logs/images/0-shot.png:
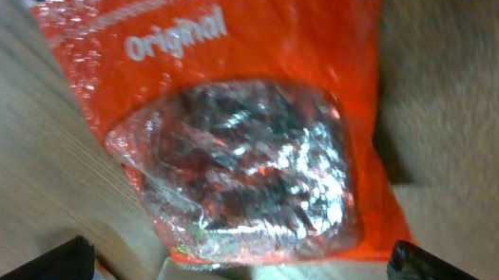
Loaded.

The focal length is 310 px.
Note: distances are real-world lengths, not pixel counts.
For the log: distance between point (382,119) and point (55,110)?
Roughly 145 millimeters.
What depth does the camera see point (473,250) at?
Roughly 141 millimeters.
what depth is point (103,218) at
Roughly 174 millimeters.
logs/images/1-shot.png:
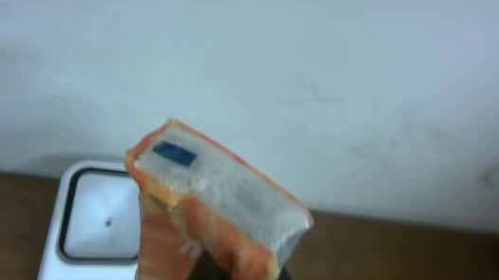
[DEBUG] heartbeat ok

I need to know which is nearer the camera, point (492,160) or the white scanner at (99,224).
The white scanner at (99,224).
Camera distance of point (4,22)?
Roughly 233 millimeters.
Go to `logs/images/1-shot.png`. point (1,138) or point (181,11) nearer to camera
Point (181,11).
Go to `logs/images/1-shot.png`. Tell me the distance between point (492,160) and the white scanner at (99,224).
Roughly 508 millimeters.
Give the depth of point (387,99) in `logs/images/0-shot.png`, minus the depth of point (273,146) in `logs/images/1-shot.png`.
-259 millimeters.
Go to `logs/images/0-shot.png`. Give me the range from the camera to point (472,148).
Roughly 119 millimeters.
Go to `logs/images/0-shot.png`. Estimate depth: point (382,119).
Roughly 119 millimeters.
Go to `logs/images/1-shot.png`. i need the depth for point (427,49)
Roughly 296 millimeters.
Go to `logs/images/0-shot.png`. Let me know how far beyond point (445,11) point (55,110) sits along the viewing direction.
Roughly 44 millimeters.
